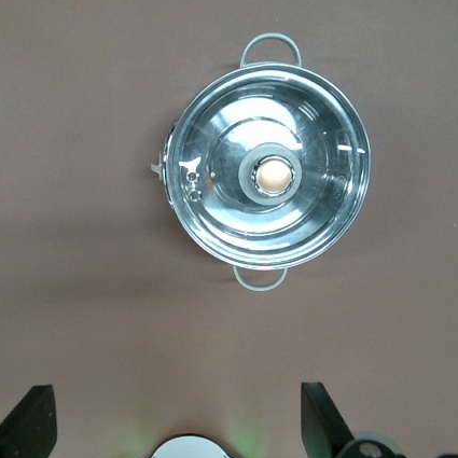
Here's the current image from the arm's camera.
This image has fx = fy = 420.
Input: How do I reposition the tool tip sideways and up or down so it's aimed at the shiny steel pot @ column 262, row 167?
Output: 2.9 inches right and 4.0 inches up, roughly.
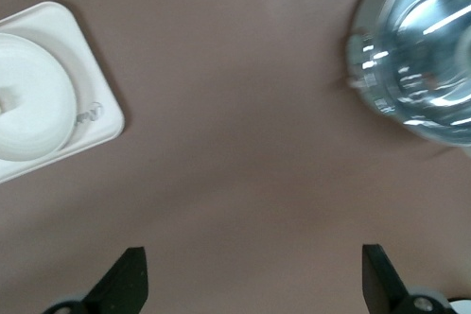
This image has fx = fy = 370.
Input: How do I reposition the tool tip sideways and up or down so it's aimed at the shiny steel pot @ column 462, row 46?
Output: 8.4 inches right and 4.3 inches up, roughly.
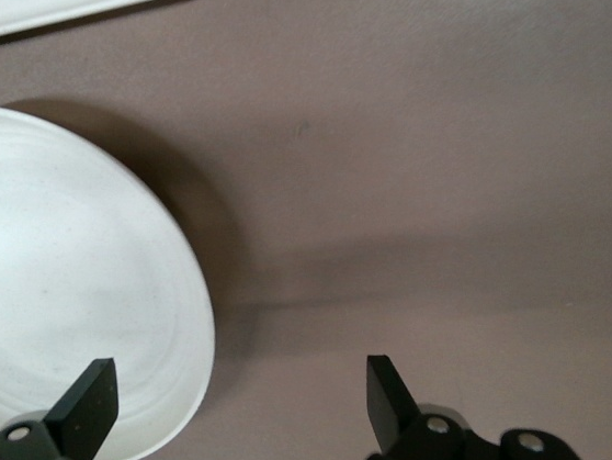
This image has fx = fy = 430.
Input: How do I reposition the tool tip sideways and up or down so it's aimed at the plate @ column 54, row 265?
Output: 3.9 inches left and 1.0 inches up, roughly.
